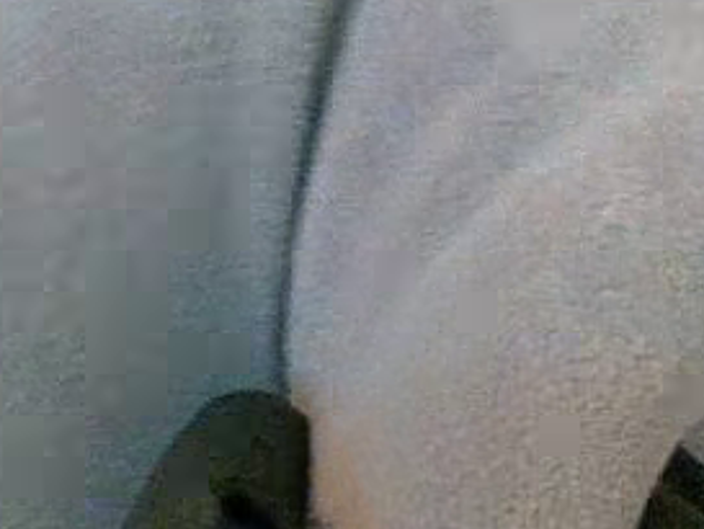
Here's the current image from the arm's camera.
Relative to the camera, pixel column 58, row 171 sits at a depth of 3.8 in.
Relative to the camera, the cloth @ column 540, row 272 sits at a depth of 3.0 in.
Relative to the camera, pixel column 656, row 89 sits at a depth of 3.3 in.
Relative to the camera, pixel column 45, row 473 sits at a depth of 3.3 in.
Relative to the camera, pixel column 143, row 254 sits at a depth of 3.8 in.
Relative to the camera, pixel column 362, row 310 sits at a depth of 3.4 in.
